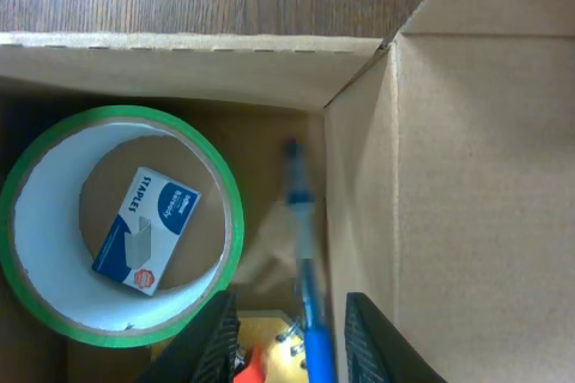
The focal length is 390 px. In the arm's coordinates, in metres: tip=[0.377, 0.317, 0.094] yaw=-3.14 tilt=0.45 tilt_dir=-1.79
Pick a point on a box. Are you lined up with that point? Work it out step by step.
Box: pixel (158, 205)
Where the gripper would land: (271, 238)
Gap right in the picture ≈ -0.052 m
Gap up in the picture ≈ 0.018 m
Picture right, in the arm's axes = (cos(yaw), sin(yaw)) = (cos(-3.14), sin(-3.14)) = (-1.000, -0.002)
Picture up, in the arm's axes = (-sin(yaw), cos(yaw)) = (0.002, -1.000)
Move = gap right × picture right + gap up × picture up = -0.052 × (-1.000, -0.002) + 0.018 × (0.002, -1.000) = (0.052, -0.018) m
New position = tip + move = (0.377, 0.317) + (0.052, -0.018) = (0.429, 0.299) m
Length of the move = √(0.052² + (-0.018)²) = 0.055 m
Lined up (within 0.02 m)? 0.055 ≥ 0.02, so no
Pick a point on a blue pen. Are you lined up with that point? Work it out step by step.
Blue pen: pixel (300, 199)
Where the gripper would land: (271, 238)
Gap right in the picture ≈ 0.014 m
Gap up in the picture ≈ 0.020 m
Picture right, in the arm's axes = (cos(yaw), sin(yaw)) = (cos(-3.14), sin(-3.14)) = (-1.000, -0.002)
Picture up, in the arm's axes = (-sin(yaw), cos(yaw)) = (0.002, -1.000)
Move = gap right × picture right + gap up × picture up = 0.014 × (-1.000, -0.002) + 0.020 × (0.002, -1.000) = (-0.014, -0.020) m
New position = tip + move = (0.377, 0.317) + (-0.014, -0.020) = (0.363, 0.297) m
Length of the move = √((-0.014)² + (-0.020)²) = 0.024 m
Lined up (within 0.02 m)? 0.024 ≥ 0.02, so no
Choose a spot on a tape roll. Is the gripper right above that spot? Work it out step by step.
Tape roll: pixel (108, 316)
Where the gripper would land: (271, 238)
Gap right in the picture ≈ -0.066 m
Gap up in the picture ≈ -0.024 m
Picture right, in the arm's axes = (cos(yaw), sin(yaw)) = (cos(-3.14), sin(-3.14)) = (-1.000, -0.002)
Picture up, in the arm's axes = (-sin(yaw), cos(yaw)) = (0.002, -1.000)
Move = gap right × picture right + gap up × picture up = -0.066 × (-1.000, -0.002) + (-0.024) × (0.002, -1.000) = (0.066, 0.024) m
New position = tip + move = (0.377, 0.317) + (0.066, 0.024) = (0.443, 0.341) m
Length of the move = √(0.066² + 0.024²) = 0.070 m
Lined up (within 0.02 m)? 0.070 ≥ 0.02, so no
